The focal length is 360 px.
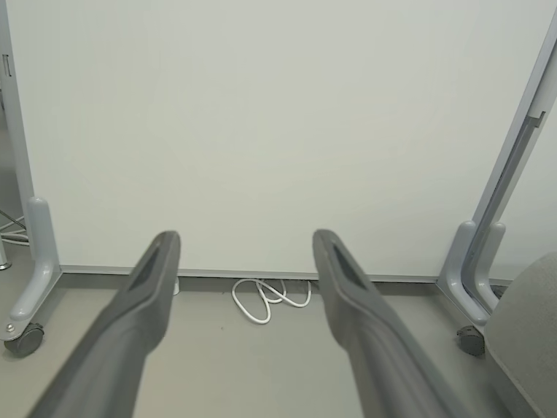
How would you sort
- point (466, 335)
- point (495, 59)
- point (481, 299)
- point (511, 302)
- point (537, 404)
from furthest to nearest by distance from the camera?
point (481, 299) → point (466, 335) → point (495, 59) → point (511, 302) → point (537, 404)

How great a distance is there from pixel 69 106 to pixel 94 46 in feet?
0.38

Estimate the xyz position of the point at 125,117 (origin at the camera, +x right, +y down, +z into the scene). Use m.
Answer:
(-0.281, -0.168, 0.636)

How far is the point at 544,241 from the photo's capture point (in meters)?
0.91

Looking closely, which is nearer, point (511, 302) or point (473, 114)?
point (511, 302)

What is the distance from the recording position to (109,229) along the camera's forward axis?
73.1cm

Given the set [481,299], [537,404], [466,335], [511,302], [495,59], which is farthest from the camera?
[481,299]

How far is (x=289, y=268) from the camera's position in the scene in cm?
84.0

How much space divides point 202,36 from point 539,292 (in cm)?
68.9

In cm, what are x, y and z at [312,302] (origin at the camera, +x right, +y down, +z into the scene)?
(8.4, 23.0, 87.3)

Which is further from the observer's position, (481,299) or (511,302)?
(481,299)

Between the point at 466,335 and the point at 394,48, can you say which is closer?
the point at 394,48

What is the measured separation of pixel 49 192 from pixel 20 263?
31.6 centimetres

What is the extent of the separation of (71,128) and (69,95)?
0.194 feet

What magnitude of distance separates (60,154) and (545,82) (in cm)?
96.1

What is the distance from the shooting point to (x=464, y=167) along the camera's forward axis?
78.2 cm

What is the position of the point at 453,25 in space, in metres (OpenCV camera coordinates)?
(0.314, -0.328, 0.647)

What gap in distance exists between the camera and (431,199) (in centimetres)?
80.7

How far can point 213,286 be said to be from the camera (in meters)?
0.88

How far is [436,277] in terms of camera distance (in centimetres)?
91.6

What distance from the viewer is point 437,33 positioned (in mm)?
649

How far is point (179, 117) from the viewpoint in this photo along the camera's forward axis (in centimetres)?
64.9

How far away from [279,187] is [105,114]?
1.187 ft
